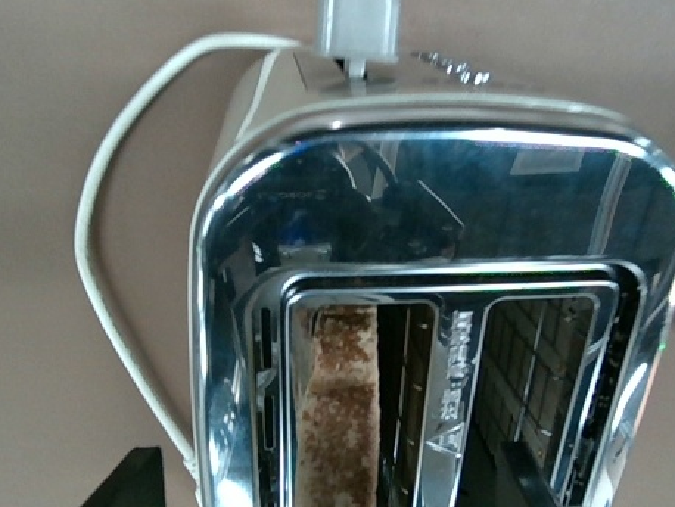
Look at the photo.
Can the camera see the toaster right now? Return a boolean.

True

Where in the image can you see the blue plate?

There isn't a blue plate in this view.

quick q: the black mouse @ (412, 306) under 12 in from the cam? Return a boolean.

The camera can't see the black mouse from here.

